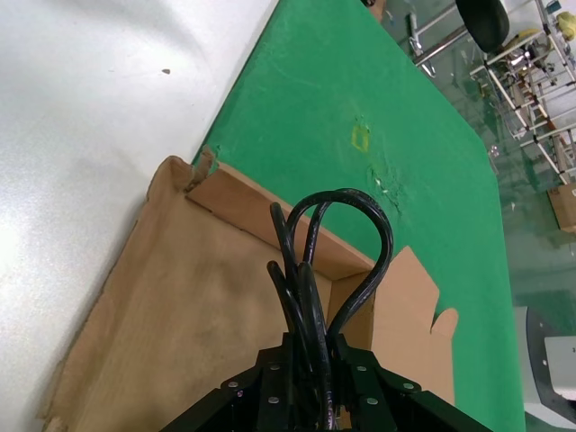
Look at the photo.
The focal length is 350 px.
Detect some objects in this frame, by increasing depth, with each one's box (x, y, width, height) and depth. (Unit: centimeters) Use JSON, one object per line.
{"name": "brown cardboard box", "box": [40, 157, 417, 275], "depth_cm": 25.4}
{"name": "black stool", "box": [409, 0, 100, 77], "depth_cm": 175.0}
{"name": "white metal rack", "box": [470, 0, 106, 184], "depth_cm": 408.7}

